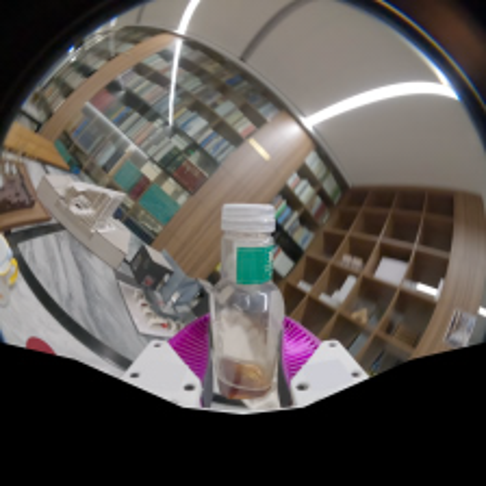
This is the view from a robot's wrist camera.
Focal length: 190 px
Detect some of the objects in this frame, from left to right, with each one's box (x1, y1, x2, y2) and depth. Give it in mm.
black box: [130, 245, 174, 291]; 519 mm
wooden cubby shelf: [282, 282, 306, 315]; 2753 mm
wooden cubby shelf: [289, 256, 325, 286]; 2779 mm
wooden cubby shelf: [293, 295, 334, 338]; 2334 mm
wooden cubby shelf: [310, 230, 345, 260]; 2835 mm
wooden cubby shelf: [328, 208, 358, 232]; 2844 mm
wooden cubby shelf: [336, 236, 375, 271]; 2243 mm
wooden cubby shelf: [343, 278, 395, 328]; 1948 mm
wooden cubby shelf: [351, 210, 388, 236]; 2407 mm
wooden cubby shelf: [364, 191, 395, 208]; 2478 mm
wooden cubby shelf: [364, 241, 412, 284]; 1853 mm

